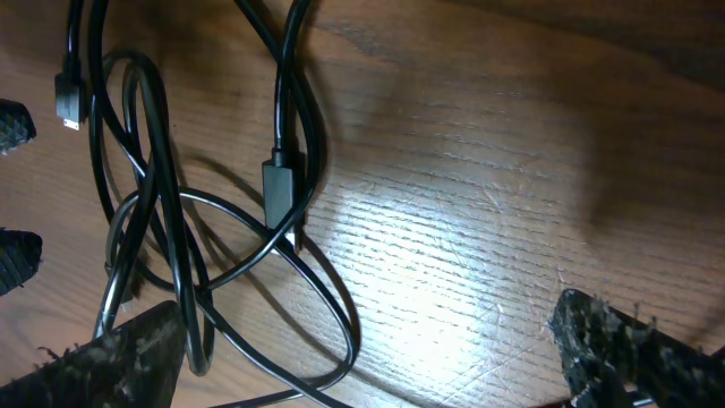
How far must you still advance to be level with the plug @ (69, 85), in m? 0.094 m
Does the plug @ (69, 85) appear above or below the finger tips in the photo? above
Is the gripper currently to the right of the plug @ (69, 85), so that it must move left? yes
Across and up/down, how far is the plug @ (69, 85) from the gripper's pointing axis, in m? 0.128 m left, 0.052 m up
